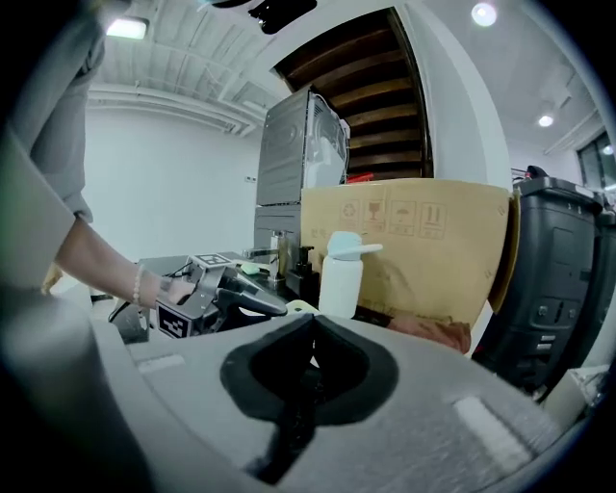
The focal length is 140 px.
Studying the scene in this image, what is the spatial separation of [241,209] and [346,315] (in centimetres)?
278.7

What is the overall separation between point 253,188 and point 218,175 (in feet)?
2.32

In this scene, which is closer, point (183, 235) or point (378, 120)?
point (378, 120)

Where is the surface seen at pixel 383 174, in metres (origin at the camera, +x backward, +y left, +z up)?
(-1.988, -1.133, 1.056)

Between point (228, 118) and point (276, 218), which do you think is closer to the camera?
point (276, 218)

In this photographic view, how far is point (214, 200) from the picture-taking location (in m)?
2.18

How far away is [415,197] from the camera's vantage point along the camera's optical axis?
0.26 meters

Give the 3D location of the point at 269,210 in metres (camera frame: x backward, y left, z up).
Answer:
(-1.039, 0.296, 0.242)

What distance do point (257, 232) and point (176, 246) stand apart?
1.79 metres

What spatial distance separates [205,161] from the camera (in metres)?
1.92

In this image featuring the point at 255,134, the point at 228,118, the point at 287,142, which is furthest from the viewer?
the point at 255,134

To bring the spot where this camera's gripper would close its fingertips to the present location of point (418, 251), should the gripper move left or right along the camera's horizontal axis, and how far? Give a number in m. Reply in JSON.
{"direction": "right", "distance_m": 0.241}

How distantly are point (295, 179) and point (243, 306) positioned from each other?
2.709 feet

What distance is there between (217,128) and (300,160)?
7.971ft

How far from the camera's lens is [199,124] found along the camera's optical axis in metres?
1.67

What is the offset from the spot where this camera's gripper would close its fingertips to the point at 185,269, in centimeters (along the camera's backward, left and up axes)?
(-12.2, 23.4, 0.3)

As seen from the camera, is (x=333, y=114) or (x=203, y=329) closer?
(x=203, y=329)

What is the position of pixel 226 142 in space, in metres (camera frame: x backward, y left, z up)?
(-2.095, 1.498, 1.819)

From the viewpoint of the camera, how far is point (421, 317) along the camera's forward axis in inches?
11.00

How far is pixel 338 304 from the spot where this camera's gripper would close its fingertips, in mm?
218

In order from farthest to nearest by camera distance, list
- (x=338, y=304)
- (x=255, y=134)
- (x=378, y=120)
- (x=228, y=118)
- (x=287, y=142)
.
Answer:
(x=255, y=134) > (x=228, y=118) > (x=378, y=120) > (x=287, y=142) > (x=338, y=304)

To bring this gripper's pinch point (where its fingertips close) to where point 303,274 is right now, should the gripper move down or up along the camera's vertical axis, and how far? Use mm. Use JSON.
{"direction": "down", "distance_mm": 33}

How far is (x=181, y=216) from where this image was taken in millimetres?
1819

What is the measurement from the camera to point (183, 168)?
1.70 metres

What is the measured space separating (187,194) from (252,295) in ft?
8.51

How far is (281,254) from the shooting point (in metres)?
0.49

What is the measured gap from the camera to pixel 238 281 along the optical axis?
0.24 m
